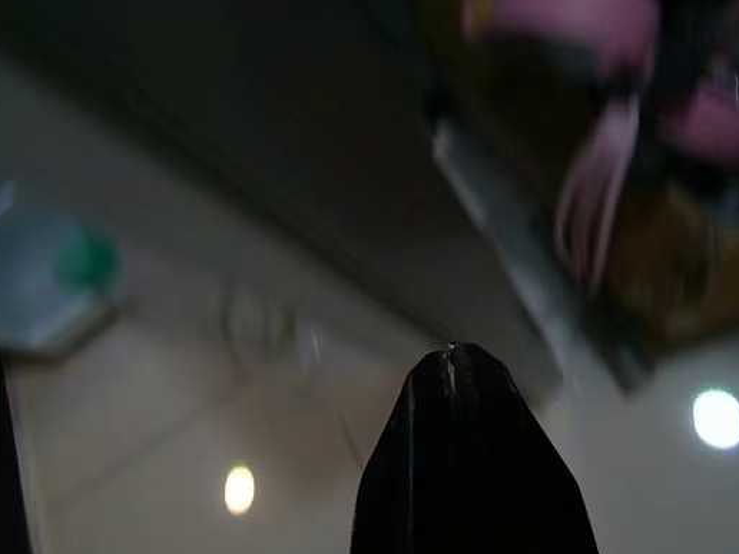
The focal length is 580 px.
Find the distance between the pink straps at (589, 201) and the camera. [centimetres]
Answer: 44.7
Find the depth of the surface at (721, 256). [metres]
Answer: 0.405
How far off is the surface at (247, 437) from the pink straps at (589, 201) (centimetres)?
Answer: 65.3
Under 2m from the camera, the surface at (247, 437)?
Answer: yes
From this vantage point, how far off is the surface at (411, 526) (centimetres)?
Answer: 6.9
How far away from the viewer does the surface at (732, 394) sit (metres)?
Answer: 0.659
